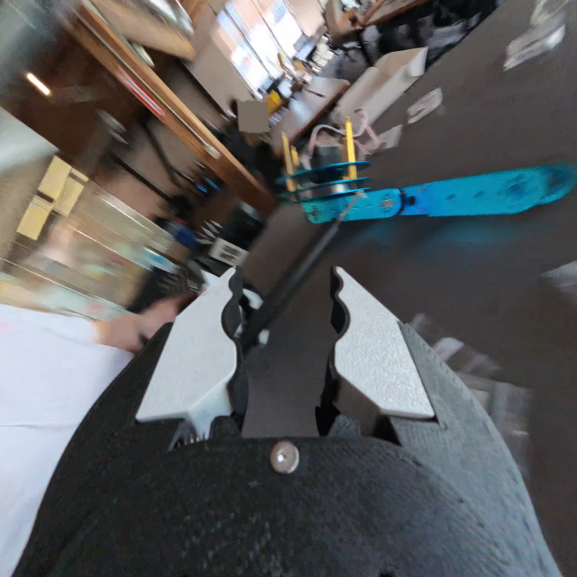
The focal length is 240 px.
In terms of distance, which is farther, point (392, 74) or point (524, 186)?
point (392, 74)

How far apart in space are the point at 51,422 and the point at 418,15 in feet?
9.801

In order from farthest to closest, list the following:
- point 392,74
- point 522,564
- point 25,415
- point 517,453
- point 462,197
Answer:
point 392,74 → point 25,415 → point 462,197 → point 517,453 → point 522,564

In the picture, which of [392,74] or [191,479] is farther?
[392,74]

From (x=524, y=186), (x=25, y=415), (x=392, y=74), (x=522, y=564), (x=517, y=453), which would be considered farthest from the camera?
(x=392, y=74)

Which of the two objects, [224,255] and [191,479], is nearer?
[191,479]

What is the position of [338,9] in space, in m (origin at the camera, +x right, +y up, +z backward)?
(0.658, 3.693, -3.204)

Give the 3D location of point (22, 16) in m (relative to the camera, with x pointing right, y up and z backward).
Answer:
(-1.842, 1.883, -1.677)

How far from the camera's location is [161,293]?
2068mm

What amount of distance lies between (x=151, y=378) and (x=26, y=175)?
4551mm

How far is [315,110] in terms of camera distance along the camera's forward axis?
6.471ft

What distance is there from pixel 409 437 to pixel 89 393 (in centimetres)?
32.8

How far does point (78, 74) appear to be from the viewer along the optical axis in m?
4.048

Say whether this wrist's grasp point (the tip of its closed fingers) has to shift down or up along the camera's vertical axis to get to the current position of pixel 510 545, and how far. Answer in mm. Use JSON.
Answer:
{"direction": "down", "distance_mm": 58}

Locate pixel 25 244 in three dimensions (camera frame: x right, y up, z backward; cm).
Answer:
(-319.1, 53.8, -293.9)

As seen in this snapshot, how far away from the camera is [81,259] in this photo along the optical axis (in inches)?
99.82

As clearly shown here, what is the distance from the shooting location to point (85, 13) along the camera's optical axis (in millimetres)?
2217

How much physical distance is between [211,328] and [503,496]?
0.282ft

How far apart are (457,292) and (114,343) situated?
0.407 meters

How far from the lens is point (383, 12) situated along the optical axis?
2148mm

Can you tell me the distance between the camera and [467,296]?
0.174 m

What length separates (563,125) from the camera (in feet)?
0.632

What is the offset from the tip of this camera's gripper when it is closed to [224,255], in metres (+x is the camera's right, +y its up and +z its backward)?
(-0.082, 0.029, -0.160)

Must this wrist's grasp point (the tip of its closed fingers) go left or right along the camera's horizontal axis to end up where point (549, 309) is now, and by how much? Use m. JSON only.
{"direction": "right", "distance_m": 0.152}

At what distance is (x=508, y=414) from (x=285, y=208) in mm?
451

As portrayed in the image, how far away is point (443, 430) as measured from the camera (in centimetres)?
5.8

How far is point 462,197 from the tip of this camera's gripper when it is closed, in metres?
0.131
